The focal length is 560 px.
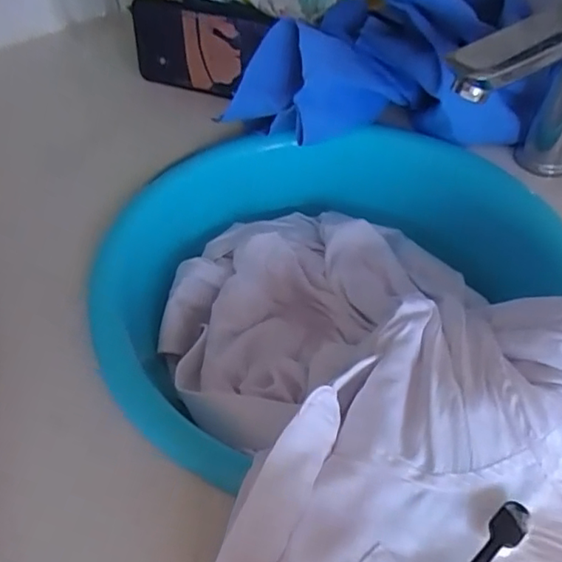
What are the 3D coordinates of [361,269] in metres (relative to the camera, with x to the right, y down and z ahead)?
(0.063, -0.009, 0.442)

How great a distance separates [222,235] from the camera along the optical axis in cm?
48.2

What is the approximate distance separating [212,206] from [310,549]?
0.308 metres

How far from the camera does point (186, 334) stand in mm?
429

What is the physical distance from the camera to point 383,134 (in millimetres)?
497

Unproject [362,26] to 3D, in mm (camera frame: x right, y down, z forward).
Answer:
(69, -214, 485)

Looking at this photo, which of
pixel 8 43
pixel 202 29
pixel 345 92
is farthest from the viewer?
pixel 8 43

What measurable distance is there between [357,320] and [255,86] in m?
0.209

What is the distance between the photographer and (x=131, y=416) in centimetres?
32.4

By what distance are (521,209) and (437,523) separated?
0.264 m

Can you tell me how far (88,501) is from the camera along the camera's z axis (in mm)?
297

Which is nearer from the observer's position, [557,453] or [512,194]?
[557,453]

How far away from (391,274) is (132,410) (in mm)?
224

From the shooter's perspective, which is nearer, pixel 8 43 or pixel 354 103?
pixel 354 103

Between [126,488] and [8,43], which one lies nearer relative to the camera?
[126,488]

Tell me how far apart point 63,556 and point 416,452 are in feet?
0.628

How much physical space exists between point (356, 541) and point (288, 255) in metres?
0.250

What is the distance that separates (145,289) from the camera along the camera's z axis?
0.429 metres

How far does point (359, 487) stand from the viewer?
0.928 ft

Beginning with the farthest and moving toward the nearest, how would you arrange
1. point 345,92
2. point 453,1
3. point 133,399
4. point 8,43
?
1. point 8,43
2. point 345,92
3. point 453,1
4. point 133,399

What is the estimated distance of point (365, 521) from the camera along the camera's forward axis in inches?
10.94

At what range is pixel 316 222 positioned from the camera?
1.672 ft

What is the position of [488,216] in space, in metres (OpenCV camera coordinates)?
(0.168, -0.052, 0.466)
